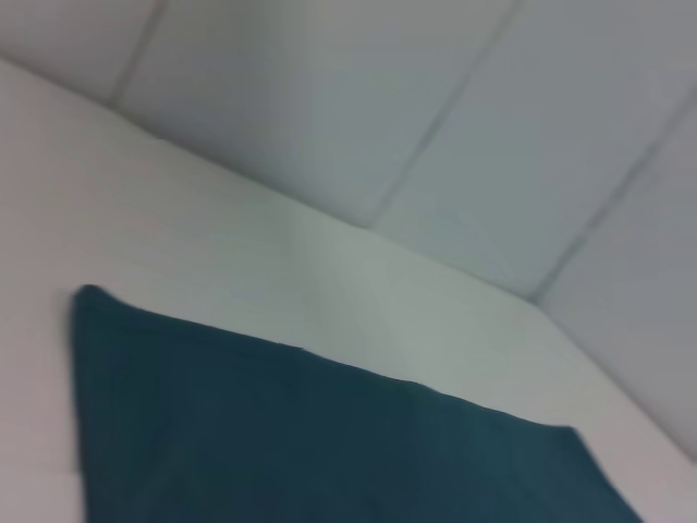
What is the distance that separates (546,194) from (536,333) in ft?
0.750

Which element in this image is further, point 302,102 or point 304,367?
point 302,102

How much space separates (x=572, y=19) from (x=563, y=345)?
0.481 m

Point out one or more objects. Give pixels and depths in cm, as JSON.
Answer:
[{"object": "pale panelled wall", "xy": [437, 108], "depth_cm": 93.1}]

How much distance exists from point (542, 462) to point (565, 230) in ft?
1.988

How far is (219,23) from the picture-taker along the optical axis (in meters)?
0.794

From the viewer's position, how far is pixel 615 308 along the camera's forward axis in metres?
1.063

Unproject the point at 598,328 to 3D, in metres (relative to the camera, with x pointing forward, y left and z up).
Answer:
(1.076, -0.414, -0.100)

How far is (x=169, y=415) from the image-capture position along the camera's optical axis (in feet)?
1.245

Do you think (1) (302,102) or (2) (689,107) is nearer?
(1) (302,102)

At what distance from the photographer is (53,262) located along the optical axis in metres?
0.458

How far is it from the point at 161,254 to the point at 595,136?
753mm

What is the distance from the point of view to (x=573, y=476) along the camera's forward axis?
0.616m

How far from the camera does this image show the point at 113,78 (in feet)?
2.599

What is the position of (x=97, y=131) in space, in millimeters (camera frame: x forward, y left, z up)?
(728, 265, 147)

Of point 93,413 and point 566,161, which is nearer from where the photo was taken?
point 93,413

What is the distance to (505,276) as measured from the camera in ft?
3.730

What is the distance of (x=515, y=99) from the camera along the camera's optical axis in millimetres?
960
